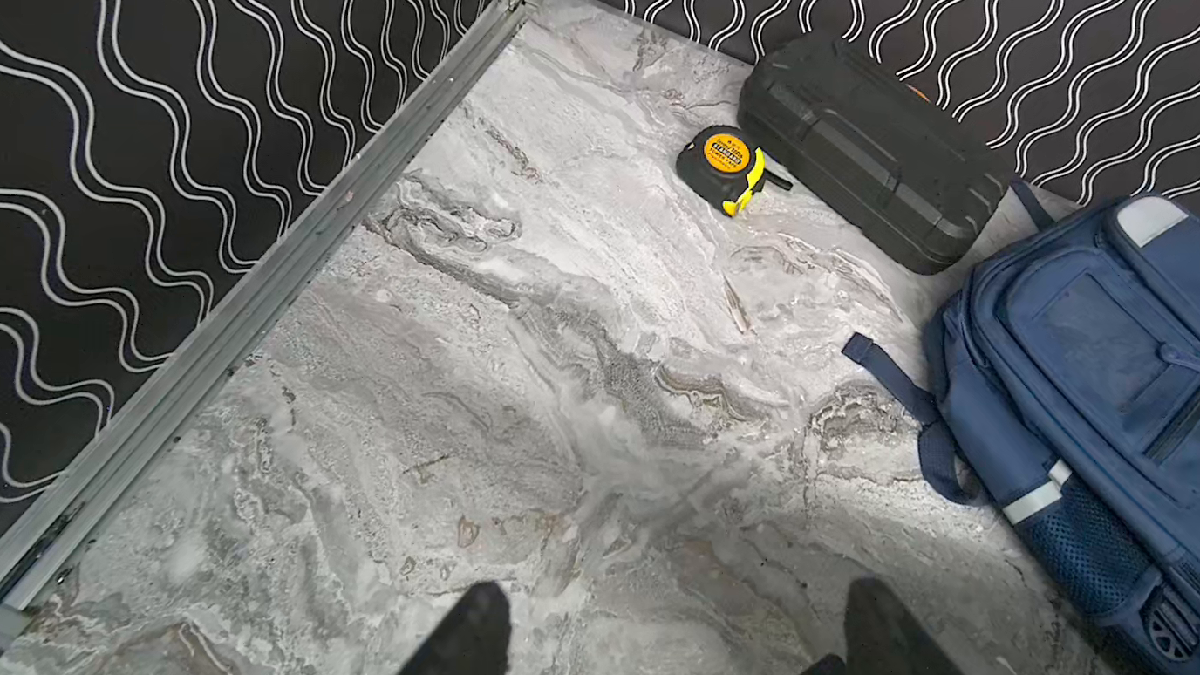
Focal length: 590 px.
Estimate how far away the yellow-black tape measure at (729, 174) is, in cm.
54.1
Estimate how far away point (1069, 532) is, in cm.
38.0
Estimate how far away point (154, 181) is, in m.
0.33
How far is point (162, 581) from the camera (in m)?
0.31
